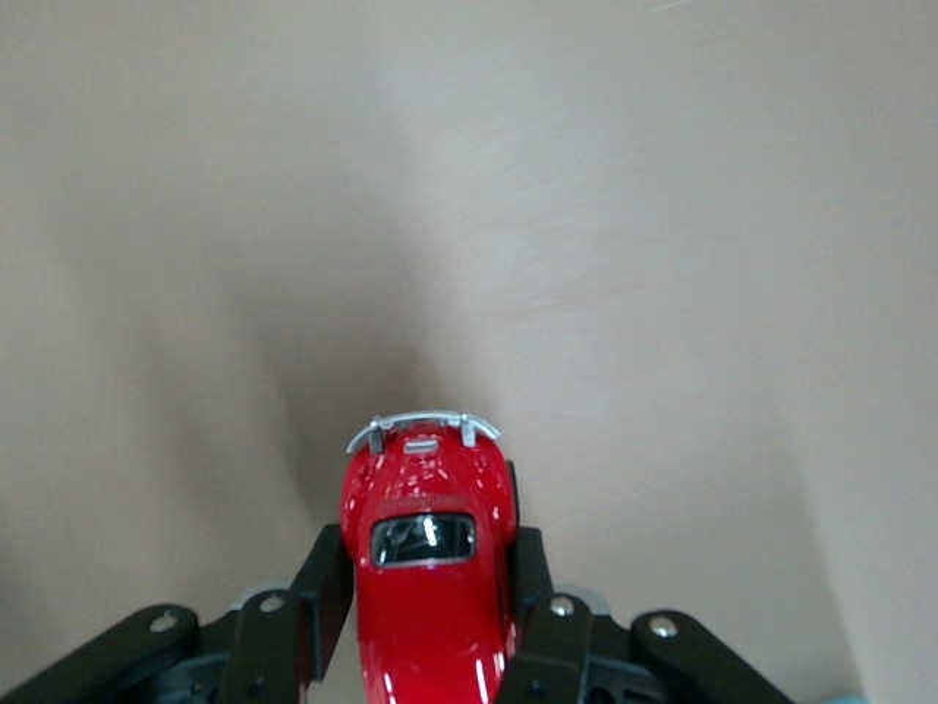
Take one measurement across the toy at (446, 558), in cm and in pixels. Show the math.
True size ≈ 3.7 cm
Endpoints: (352, 558), (509, 558)
Size in pixels = 509 − 352 = 157 px
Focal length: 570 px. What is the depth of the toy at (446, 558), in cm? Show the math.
Distance = focal length × true size ÷ size in pixels = 570 × 3.7 ÷ 157 = 13.4 cm
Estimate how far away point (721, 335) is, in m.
0.216
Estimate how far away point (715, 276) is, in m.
0.213
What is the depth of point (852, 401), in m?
0.225
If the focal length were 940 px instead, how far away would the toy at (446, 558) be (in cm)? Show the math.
Distance = focal length × true size ÷ size in pixels = 940 × 3.7 ÷ 157 = 22.2 cm
